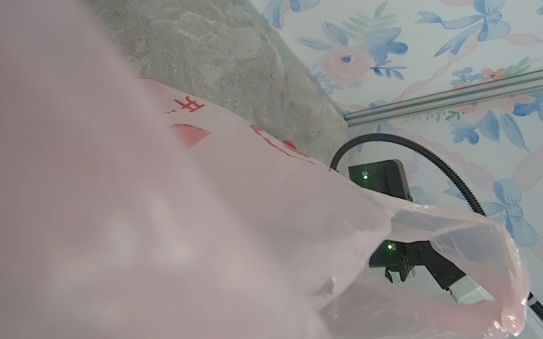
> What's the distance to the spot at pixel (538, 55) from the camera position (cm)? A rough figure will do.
72 cm
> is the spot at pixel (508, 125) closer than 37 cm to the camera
no
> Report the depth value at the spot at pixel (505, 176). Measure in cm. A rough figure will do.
78 cm
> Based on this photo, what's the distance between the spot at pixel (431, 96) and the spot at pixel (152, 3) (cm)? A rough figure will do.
76 cm
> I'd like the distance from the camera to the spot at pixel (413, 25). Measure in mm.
665 mm
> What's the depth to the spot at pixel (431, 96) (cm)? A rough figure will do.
89 cm
